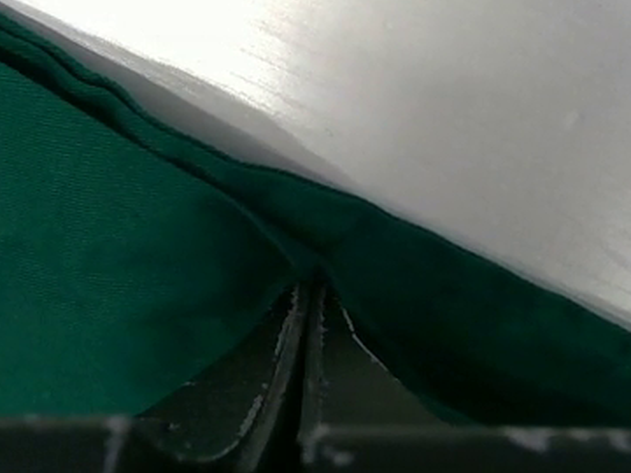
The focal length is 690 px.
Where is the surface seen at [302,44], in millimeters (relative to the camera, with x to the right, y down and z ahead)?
(-2, -36, 128)

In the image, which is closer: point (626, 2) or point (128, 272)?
point (626, 2)

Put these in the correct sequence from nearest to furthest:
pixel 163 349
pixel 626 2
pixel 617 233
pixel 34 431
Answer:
pixel 34 431, pixel 626 2, pixel 617 233, pixel 163 349

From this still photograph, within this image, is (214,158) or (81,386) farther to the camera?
(81,386)

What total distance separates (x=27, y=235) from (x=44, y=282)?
1.2cm

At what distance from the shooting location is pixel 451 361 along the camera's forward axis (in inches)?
6.01

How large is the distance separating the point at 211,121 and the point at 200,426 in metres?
0.077

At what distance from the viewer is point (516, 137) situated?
0.429 feet

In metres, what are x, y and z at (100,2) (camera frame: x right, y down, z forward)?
(-0.040, -0.044, 0.129)

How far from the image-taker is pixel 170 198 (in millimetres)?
144

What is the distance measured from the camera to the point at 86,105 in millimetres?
137

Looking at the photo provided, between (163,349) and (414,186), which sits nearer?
(414,186)

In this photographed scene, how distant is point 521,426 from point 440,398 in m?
0.020

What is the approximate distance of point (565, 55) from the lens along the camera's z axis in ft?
0.400

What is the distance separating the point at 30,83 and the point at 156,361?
68 millimetres

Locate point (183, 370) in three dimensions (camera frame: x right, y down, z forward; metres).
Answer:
(-0.031, 0.031, 0.164)

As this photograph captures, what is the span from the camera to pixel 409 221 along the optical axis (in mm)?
143

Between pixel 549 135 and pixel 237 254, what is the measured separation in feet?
0.224

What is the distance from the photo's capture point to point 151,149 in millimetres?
140

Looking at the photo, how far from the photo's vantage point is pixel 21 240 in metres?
0.153

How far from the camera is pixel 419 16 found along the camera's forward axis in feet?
0.401

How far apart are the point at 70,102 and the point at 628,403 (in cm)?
13.5

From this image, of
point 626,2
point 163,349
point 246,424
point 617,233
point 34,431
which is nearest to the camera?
point 34,431
